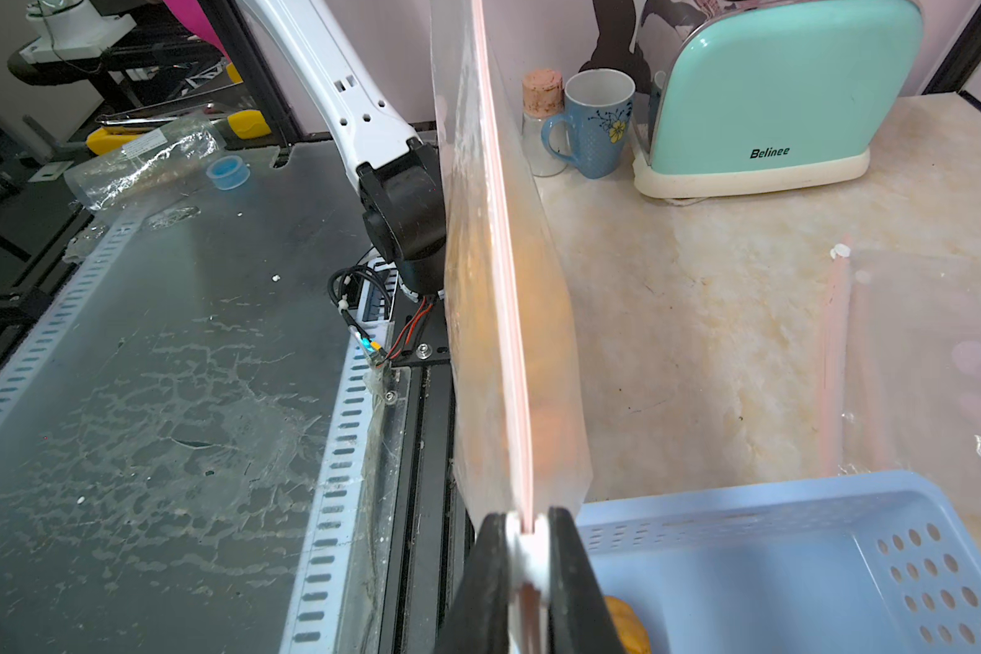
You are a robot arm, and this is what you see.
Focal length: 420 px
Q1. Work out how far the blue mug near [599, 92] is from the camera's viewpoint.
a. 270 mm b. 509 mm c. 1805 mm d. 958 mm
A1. b.

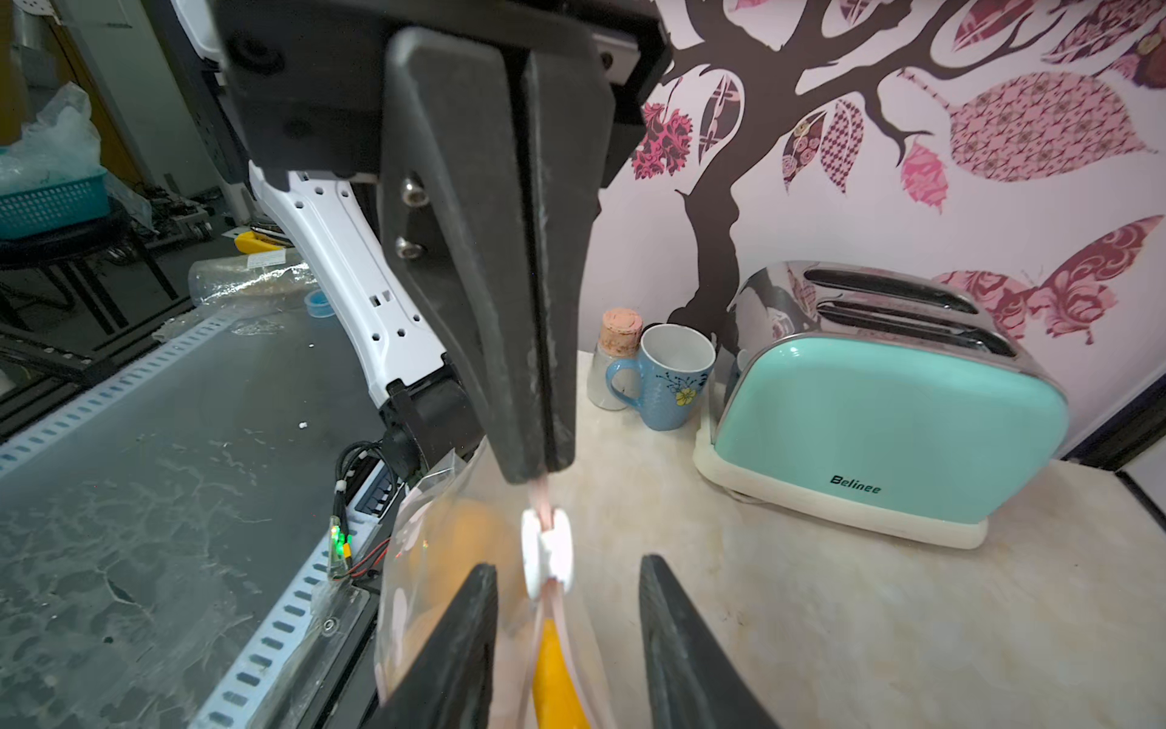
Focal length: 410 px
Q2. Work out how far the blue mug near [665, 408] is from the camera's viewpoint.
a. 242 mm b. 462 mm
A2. b.

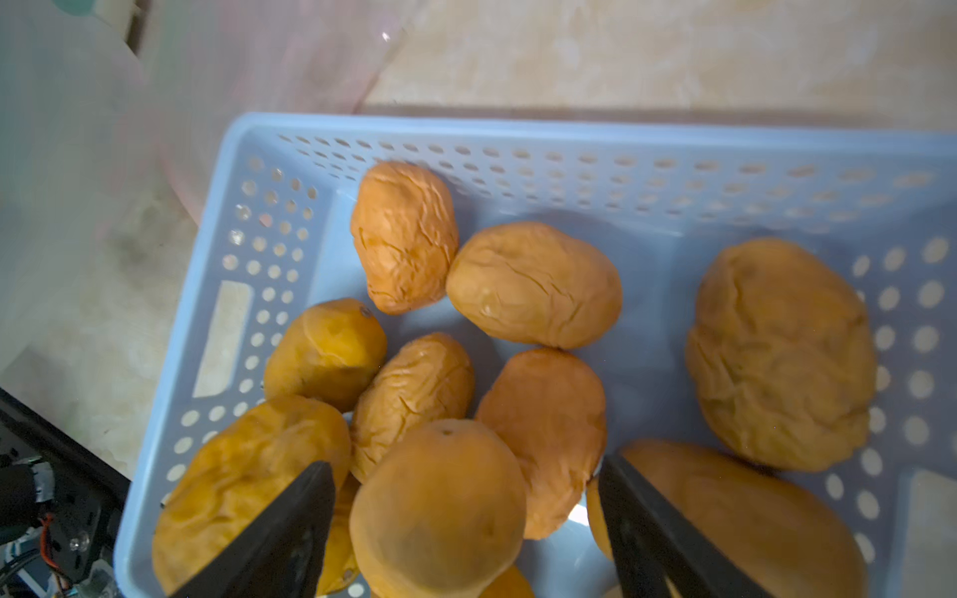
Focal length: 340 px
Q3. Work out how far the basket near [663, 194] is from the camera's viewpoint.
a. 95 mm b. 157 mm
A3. b.

